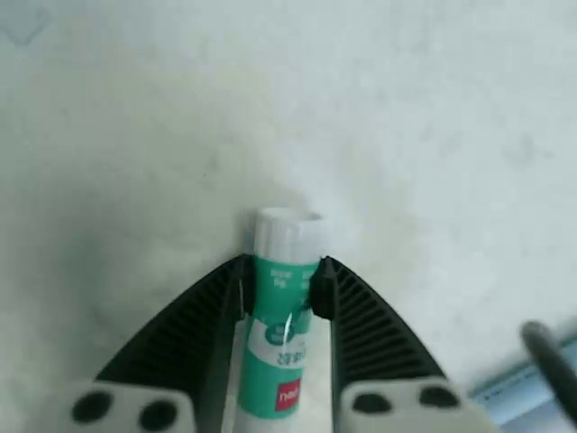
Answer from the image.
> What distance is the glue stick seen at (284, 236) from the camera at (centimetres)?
About 12.6 cm from the camera.
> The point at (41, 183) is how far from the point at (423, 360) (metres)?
They're about 0.142 m apart.
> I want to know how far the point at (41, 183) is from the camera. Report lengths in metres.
Approximately 0.149 m.
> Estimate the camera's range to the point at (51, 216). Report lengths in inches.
Close to 6.0 in.
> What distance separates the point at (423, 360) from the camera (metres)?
0.092 m.
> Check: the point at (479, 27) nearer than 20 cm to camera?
Yes.
